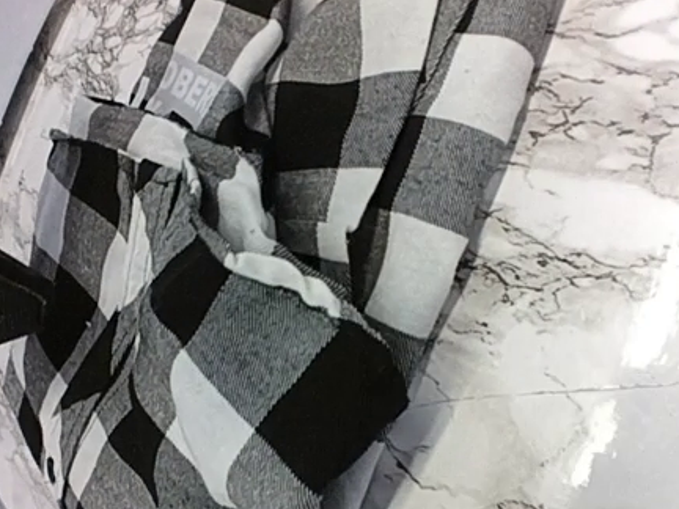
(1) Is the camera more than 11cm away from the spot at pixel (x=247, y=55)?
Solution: Yes.
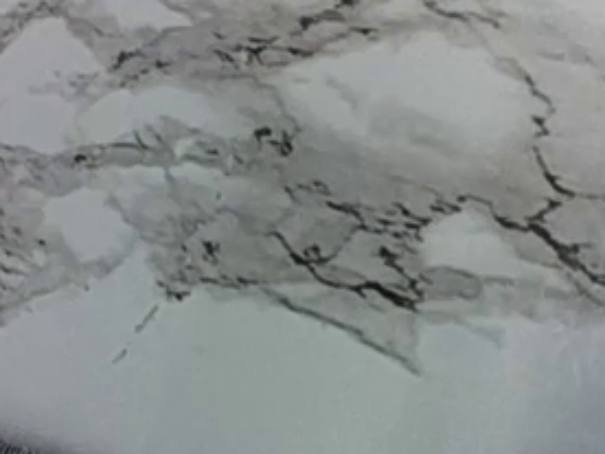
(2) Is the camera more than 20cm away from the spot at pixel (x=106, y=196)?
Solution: No.
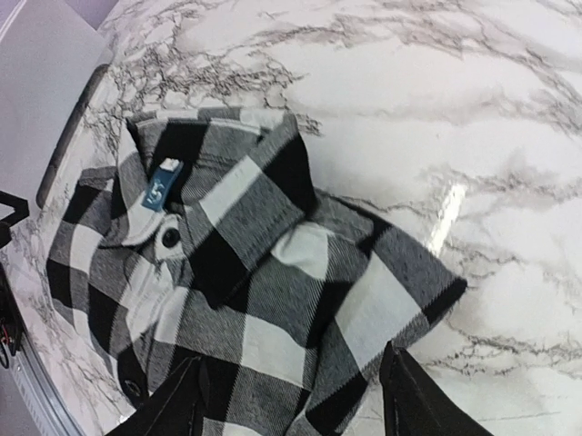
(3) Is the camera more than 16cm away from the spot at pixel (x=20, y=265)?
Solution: Yes.
